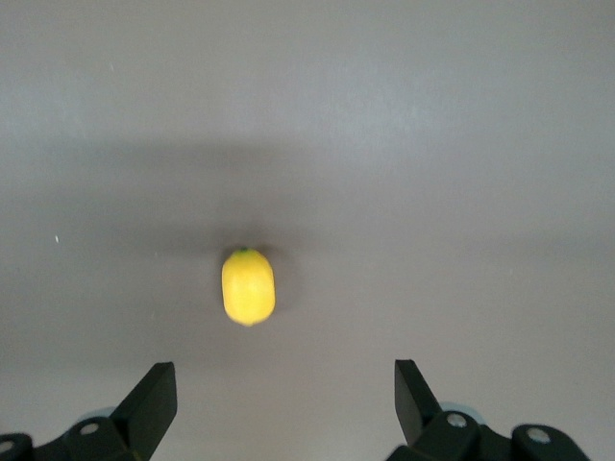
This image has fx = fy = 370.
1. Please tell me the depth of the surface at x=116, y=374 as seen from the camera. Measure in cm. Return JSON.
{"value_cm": 49.5}
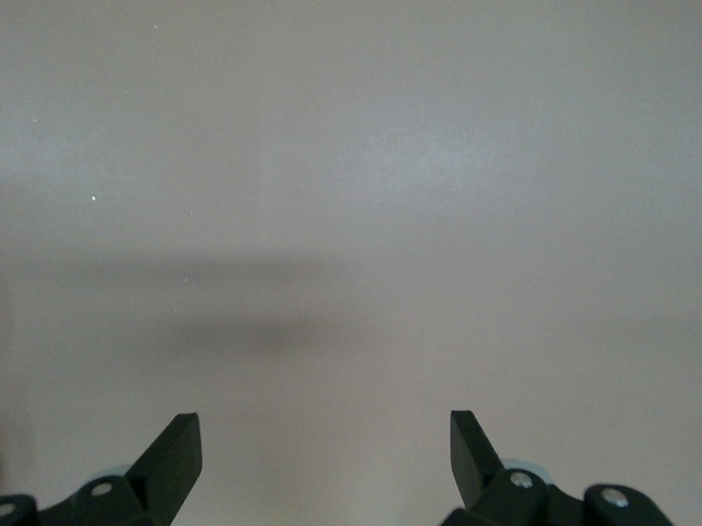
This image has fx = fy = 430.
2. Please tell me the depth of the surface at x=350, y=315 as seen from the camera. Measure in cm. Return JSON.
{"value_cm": 53.0}
